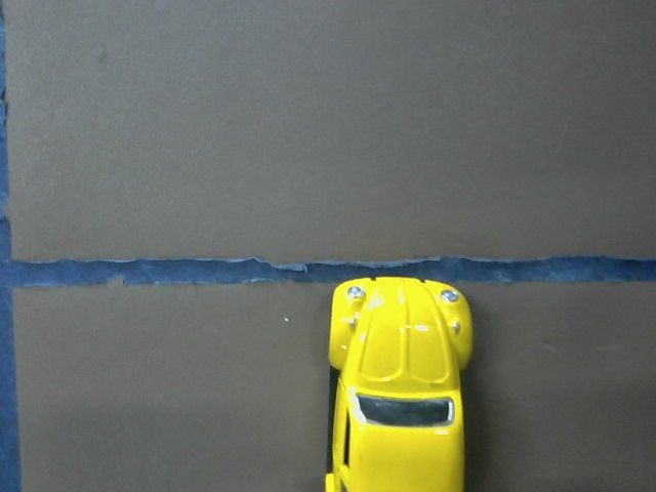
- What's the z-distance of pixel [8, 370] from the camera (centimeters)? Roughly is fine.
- 18 centimeters or so.
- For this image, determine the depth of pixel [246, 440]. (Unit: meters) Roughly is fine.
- 0.18 meters, roughly.
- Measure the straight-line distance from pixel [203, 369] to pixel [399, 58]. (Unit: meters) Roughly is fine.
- Around 0.14 meters.
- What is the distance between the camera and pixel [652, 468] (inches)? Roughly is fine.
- 7 inches, roughly.
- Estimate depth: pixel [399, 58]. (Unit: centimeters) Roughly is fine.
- Looks like 18 centimeters.
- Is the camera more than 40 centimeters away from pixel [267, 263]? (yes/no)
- no
